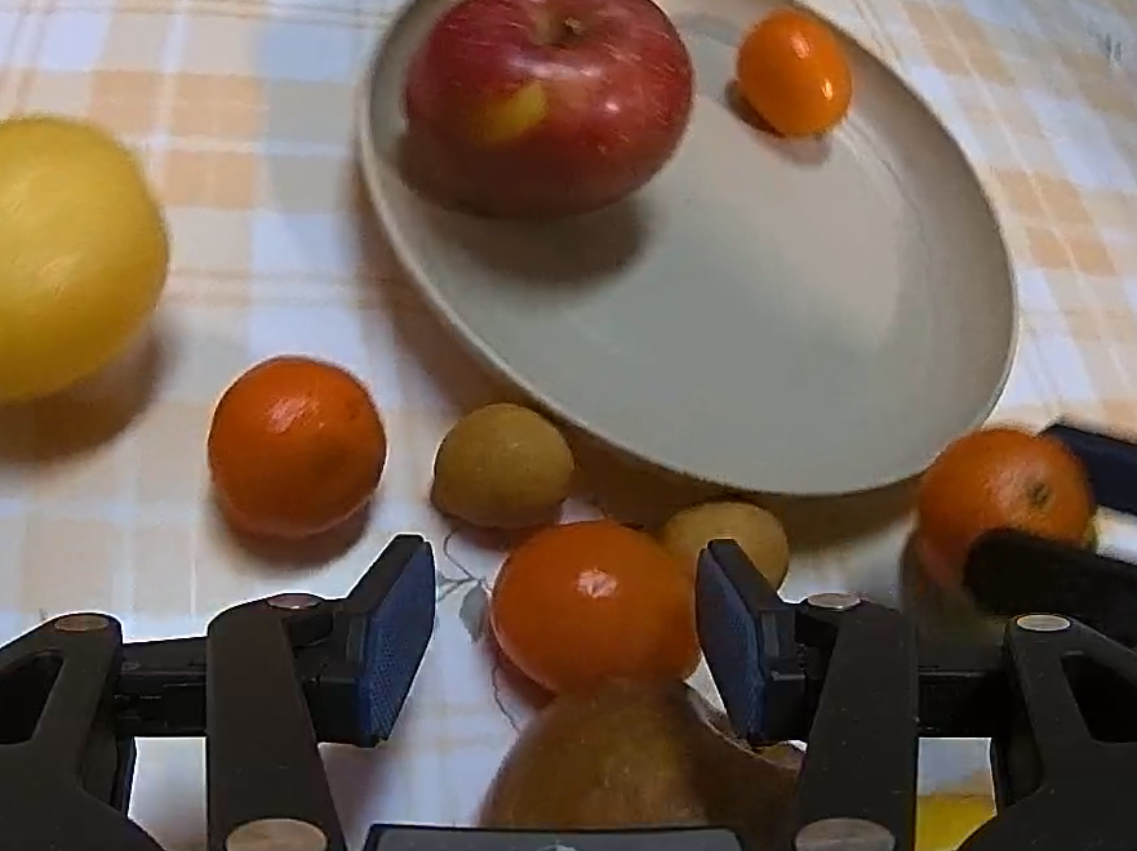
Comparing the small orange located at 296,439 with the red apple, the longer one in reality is the red apple.
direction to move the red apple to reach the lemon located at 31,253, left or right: left
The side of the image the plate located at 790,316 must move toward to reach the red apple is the left.
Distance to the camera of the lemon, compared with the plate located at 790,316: closer.
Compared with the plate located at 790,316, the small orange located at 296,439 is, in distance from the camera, closer.
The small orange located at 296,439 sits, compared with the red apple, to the left in the photo.
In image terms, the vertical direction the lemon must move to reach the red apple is up.
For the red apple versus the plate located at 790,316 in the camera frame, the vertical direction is up.
